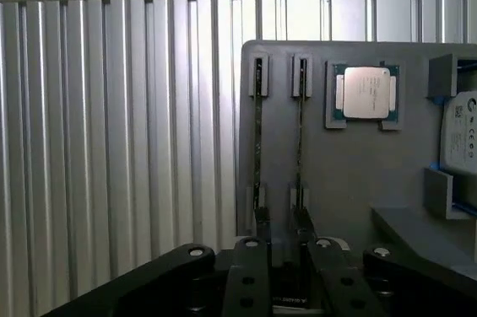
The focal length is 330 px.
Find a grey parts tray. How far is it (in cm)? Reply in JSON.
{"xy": [360, 165], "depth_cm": 28.7}
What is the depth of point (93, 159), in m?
0.306
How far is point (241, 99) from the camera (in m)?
0.293
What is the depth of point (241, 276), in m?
0.087
